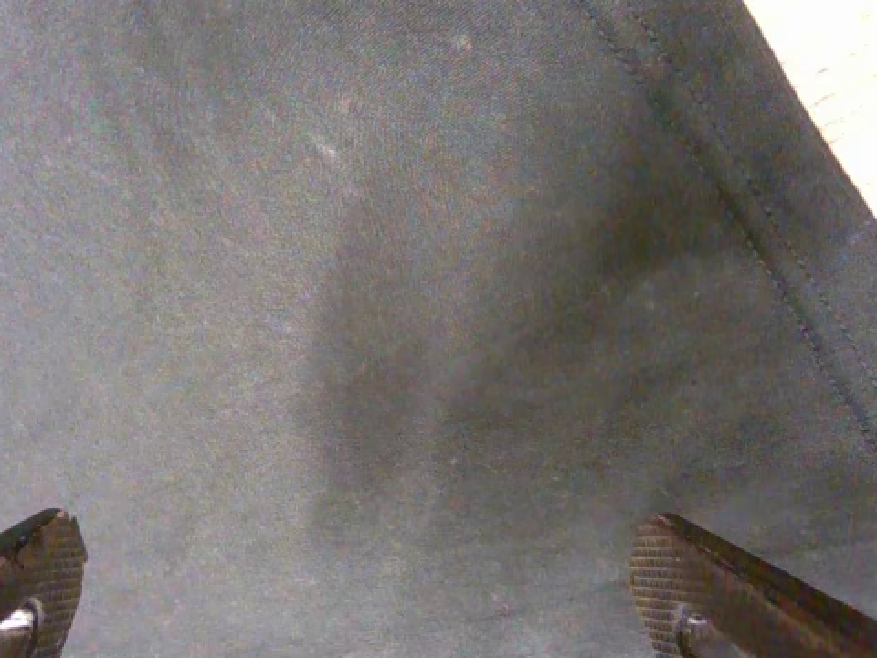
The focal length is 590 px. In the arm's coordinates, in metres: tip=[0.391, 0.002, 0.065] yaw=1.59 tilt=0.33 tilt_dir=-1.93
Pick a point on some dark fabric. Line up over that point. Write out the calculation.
Dark fabric: at (368, 291)
Spot straight below the gripper: (438, 376)
Gap right in the picture ≈ -0.020 m
Gap up in the picture ≈ 0.022 m
Picture right, in the arm's axes = (cos(yaw), sin(yaw)) = (cos(1.59), sin(1.59)) = (-0.019, 1.000)
Picture up, in the arm's axes = (-sin(yaw), cos(yaw)) = (-1.000, -0.019)
Move = gap right × picture right + gap up × picture up = -0.020 × (-0.019, 1.000) + 0.022 × (-1.000, -0.019) = (-0.022, -0.020) m
Target = tip + move = (0.391, 0.002) + (-0.022, -0.020) = (0.369, -0.018) m
Distance to move = √((-0.022)² + (-0.020)²) = 0.030 m
Lined up to begin with (within 0.02 m)? 0.030 ≥ 0.02, so no
